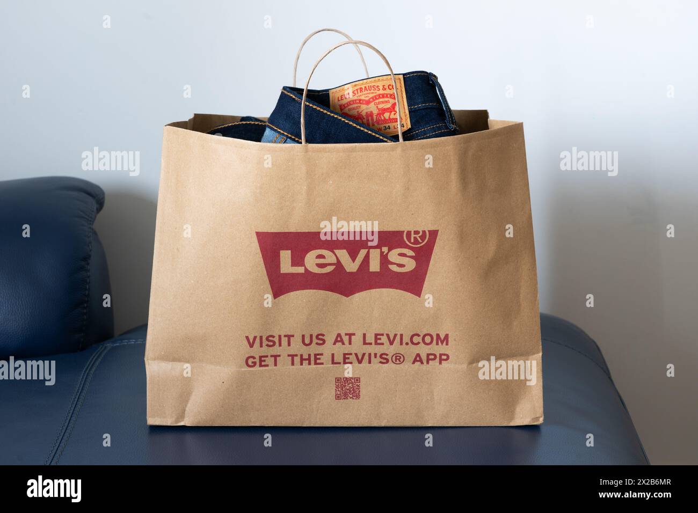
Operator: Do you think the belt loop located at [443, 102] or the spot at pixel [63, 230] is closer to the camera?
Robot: The belt loop located at [443, 102]
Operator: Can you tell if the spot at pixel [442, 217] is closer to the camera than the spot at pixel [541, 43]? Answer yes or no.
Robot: Yes
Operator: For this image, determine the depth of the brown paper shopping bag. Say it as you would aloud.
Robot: Nine hundred eighty-five millimetres
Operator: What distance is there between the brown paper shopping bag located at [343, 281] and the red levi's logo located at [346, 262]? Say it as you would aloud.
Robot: Twenty millimetres
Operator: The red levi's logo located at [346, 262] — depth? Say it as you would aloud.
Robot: Nine hundred eighty-one millimetres
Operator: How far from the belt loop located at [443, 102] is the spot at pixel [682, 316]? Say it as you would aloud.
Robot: Six hundred eighteen millimetres
